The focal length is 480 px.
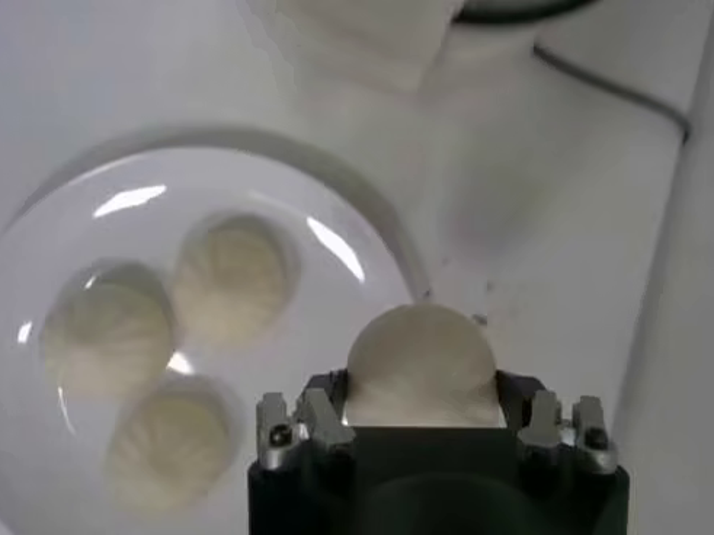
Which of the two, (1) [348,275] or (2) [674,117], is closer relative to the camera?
(1) [348,275]

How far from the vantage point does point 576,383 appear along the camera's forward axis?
44.2 centimetres

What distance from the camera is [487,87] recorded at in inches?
16.85

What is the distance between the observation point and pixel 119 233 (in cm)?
37.3

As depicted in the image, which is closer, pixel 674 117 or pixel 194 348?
pixel 194 348

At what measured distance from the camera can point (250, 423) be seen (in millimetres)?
401

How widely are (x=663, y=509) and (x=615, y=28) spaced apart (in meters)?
0.431

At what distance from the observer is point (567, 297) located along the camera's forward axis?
1.451 ft

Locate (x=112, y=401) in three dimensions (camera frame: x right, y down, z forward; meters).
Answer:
(-0.188, 0.104, 0.384)

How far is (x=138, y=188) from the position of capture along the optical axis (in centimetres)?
36.8

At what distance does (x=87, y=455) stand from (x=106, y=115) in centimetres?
26.2

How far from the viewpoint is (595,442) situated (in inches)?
5.61

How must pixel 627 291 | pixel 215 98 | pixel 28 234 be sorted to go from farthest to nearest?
1. pixel 627 291
2. pixel 215 98
3. pixel 28 234

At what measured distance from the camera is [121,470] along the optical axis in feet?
1.237

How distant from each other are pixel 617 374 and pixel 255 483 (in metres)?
0.417

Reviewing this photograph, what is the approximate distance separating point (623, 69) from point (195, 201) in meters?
0.415

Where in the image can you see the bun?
[420, 364]

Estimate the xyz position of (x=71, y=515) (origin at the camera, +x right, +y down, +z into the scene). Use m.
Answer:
(-0.216, 0.189, 0.381)
